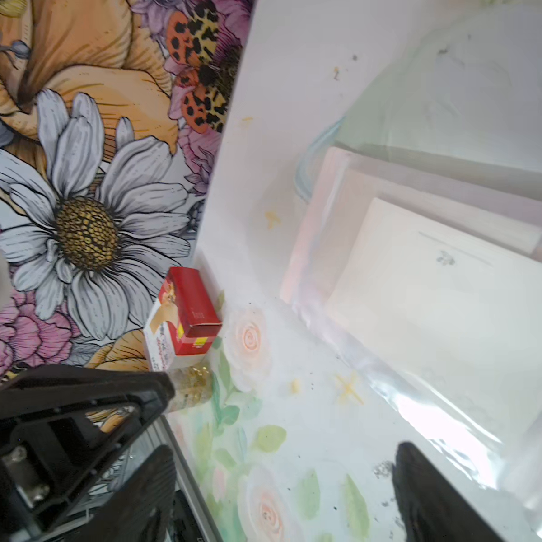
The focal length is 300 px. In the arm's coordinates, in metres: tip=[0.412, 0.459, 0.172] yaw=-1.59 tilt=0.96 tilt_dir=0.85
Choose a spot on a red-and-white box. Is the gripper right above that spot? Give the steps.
Red-and-white box: pixel (189, 319)
Where the gripper would land: (449, 386)
Offset right in the image ≈ -0.288 m
Offset up in the image ≈ 0.033 m
Image right, in the arm's axes = (cos(yaw), sin(yaw)) = (cos(-1.59), sin(-1.59)) = (-0.019, -1.000)
Image up, in the arm's axes = (-sin(yaw), cos(yaw)) = (1.000, -0.019)
Move = offset right * image right + offset up * image up = -0.288 * (-0.019, -1.000) + 0.033 * (1.000, -0.019) = (0.038, 0.287) m
Goal = tip + move = (0.412, 0.459) + (0.038, 0.287) = (0.450, 0.746) m
Distance to move = sqrt(0.038^2 + 0.287^2) = 0.290 m
Lined up (within 0.02 m)? 0.290 >= 0.02, so no
